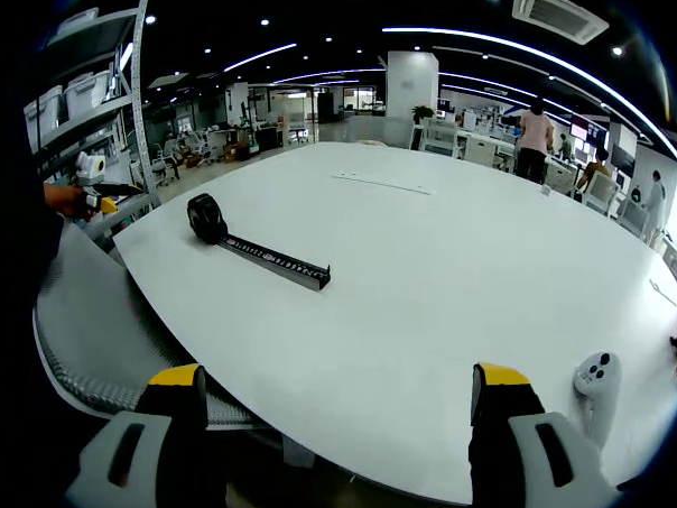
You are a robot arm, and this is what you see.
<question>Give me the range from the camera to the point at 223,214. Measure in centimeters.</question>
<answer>50.1cm</answer>
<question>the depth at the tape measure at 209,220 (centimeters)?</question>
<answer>37.6cm</answer>
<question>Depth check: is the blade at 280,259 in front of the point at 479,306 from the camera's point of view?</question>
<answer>No</answer>
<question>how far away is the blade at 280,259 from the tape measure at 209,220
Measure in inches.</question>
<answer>6.6in</answer>
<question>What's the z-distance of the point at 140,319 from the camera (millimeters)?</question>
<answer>258mm</answer>
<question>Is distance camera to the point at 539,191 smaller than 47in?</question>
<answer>Yes</answer>
